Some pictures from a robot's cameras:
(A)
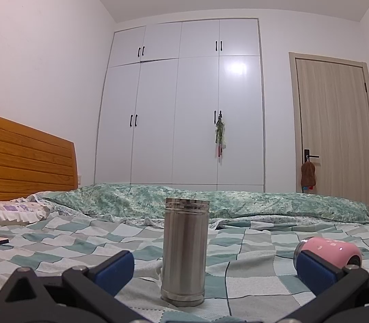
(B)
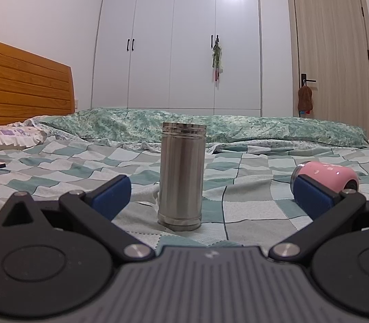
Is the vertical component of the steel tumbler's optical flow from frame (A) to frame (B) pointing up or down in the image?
up
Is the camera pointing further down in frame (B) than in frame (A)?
yes
